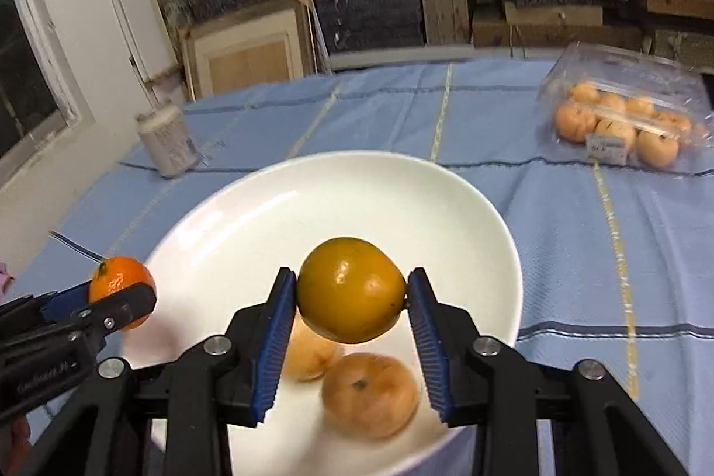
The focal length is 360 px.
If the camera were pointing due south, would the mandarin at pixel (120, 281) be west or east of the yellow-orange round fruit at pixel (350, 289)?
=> east
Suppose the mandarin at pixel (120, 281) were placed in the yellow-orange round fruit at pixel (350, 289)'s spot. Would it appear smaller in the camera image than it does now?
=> no
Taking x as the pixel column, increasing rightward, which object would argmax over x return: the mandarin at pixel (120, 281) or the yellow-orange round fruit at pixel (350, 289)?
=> the yellow-orange round fruit
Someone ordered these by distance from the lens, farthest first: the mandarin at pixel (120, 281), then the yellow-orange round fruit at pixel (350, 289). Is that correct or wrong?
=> correct
